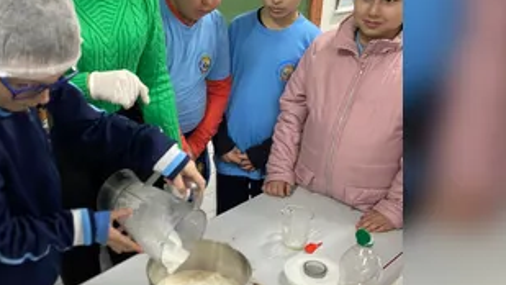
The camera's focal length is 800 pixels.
The distance between the lens and the clear plastic jug is 1.9 m.
From the lens, point (x=341, y=153) is about 2.3 m away.
From the viewpoint of this photo, the blue-framed glasses is 1.4 m away.
